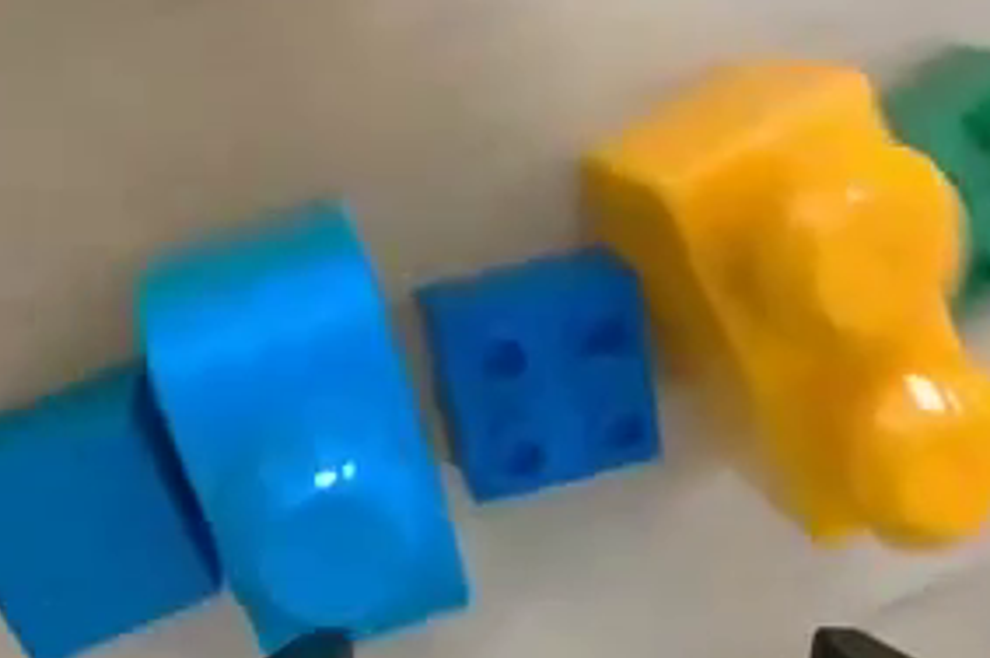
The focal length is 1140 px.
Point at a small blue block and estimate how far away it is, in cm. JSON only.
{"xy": [533, 323], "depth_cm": 16.9}
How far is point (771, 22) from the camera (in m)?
0.18
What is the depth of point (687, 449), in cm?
20.6
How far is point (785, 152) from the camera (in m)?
0.14
